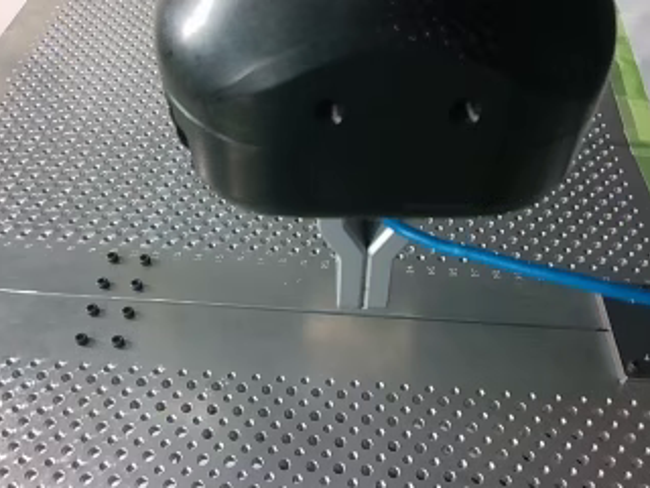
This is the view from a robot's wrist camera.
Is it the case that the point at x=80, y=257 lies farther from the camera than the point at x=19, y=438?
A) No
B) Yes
B)
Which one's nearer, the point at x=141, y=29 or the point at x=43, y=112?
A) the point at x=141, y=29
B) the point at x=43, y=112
B)
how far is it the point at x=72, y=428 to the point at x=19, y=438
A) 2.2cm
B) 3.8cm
B)
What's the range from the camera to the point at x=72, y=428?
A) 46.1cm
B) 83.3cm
A)
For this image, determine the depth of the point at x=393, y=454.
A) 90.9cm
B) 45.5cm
B)
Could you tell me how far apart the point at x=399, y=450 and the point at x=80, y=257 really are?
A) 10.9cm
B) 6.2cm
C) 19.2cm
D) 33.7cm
D)
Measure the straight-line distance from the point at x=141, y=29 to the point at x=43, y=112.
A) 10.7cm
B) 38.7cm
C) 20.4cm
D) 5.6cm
C)
